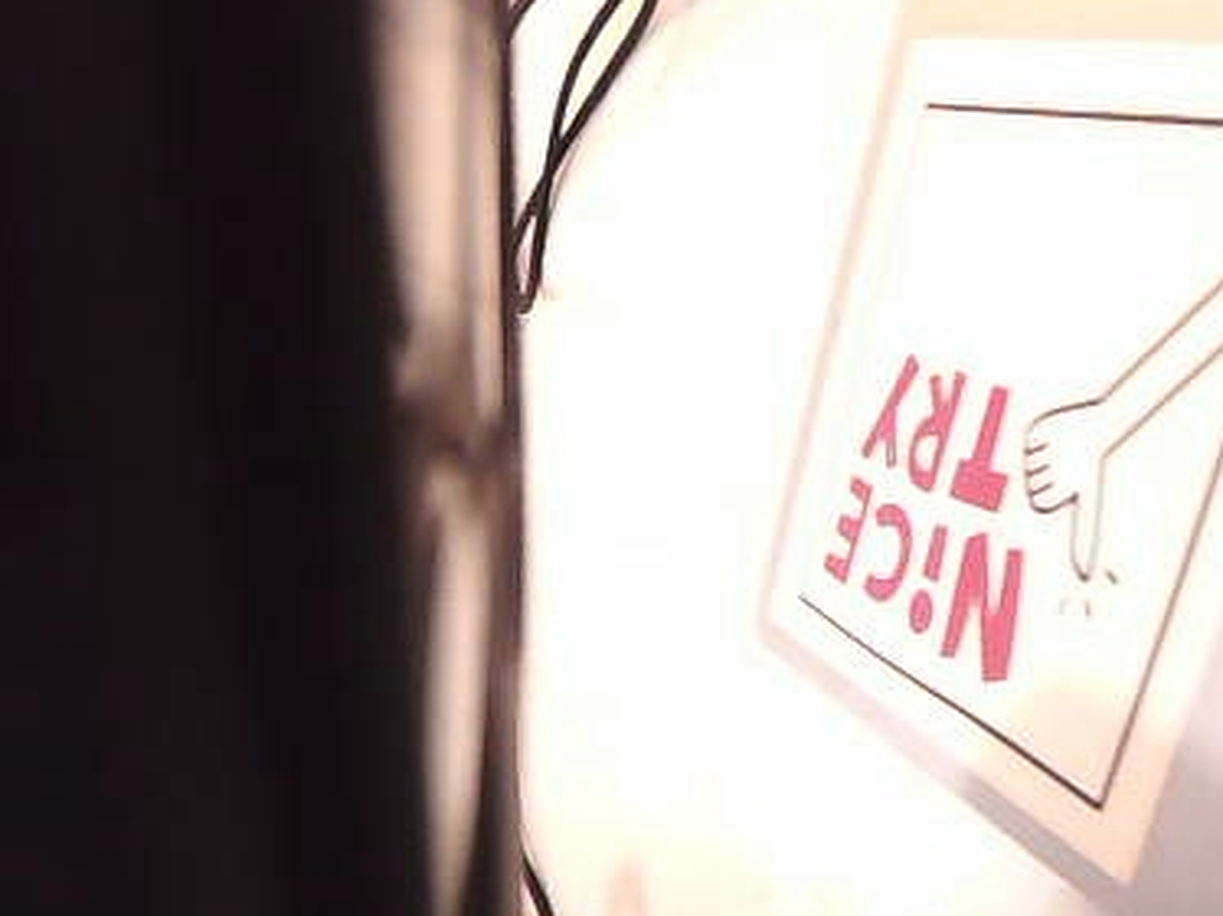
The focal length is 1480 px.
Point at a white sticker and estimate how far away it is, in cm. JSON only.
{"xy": [1103, 240], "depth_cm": 18.0}
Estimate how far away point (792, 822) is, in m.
0.28
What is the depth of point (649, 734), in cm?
34.2
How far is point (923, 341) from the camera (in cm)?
21.2
